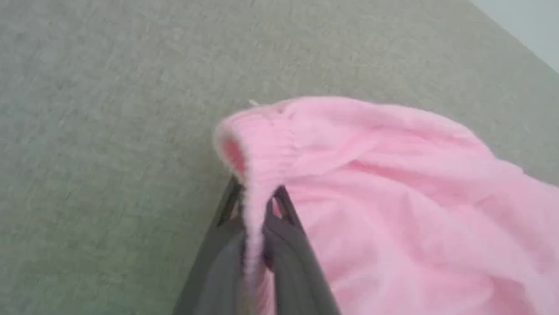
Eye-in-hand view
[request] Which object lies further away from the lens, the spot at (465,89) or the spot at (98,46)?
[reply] The spot at (465,89)
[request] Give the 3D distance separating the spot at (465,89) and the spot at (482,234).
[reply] Around 11.6cm
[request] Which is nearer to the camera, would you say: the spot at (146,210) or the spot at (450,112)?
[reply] The spot at (146,210)
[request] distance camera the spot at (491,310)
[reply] Around 18.8cm
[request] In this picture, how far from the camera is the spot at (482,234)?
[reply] Around 19.9cm
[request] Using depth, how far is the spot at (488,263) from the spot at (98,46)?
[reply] Around 23.5cm
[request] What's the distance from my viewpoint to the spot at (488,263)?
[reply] Around 18.6cm
